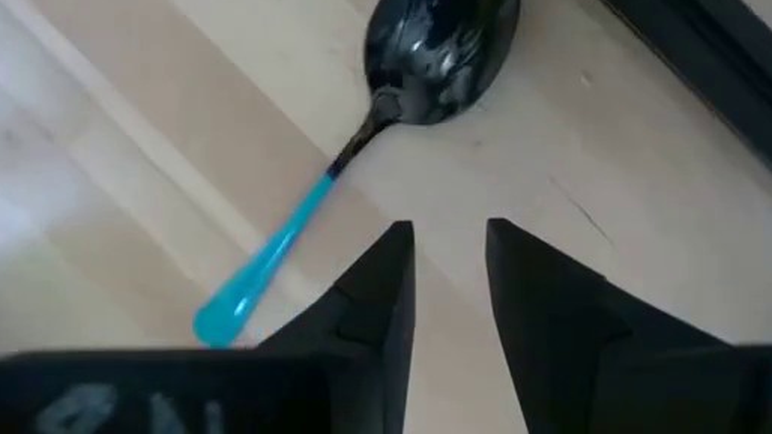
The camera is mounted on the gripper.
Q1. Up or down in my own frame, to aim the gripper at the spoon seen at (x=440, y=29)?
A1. up

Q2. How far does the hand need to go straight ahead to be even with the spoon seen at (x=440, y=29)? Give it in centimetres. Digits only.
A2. 3.9

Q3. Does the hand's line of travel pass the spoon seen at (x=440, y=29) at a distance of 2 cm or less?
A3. No

